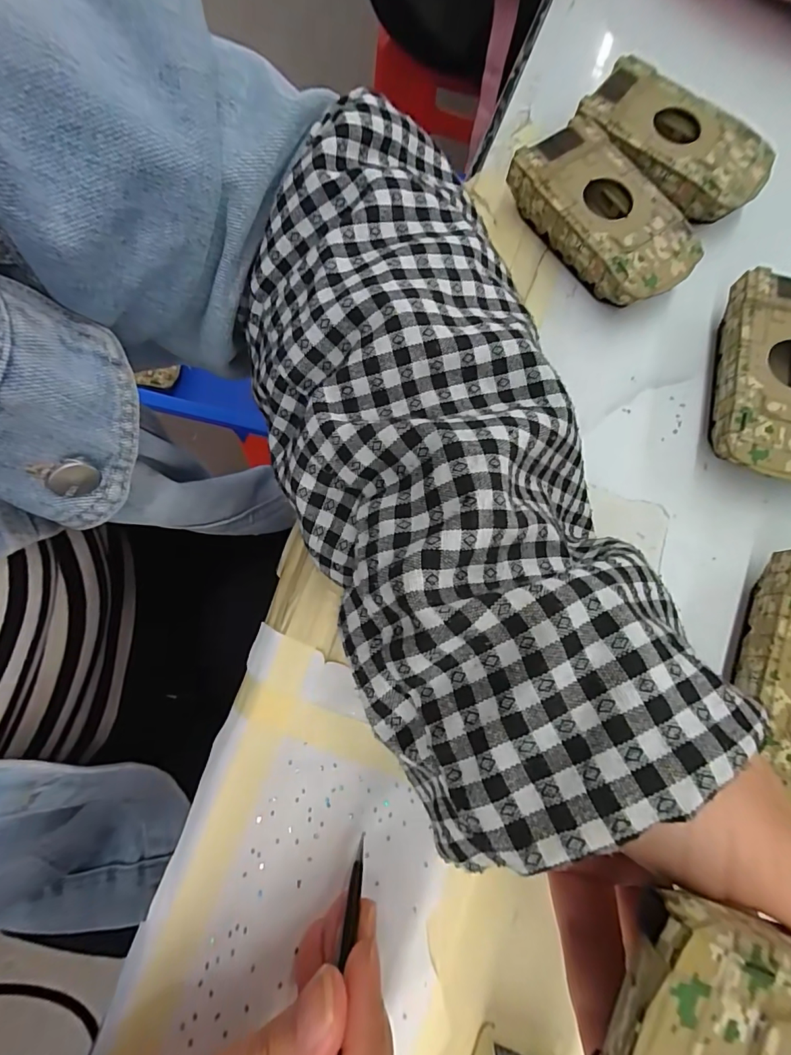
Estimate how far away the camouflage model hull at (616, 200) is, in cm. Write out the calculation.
Edge pixels: (533, 145), (669, 290)
True span ≈ 10.0 cm
Span in the image = sqrt((669 - 533)^2 + (290 - 145)^2) = 199 px
Focal length ≈ 450 px
Distance = focal length * true span / span in the image = 450 * 10.0 / 199 = 22.6 cm
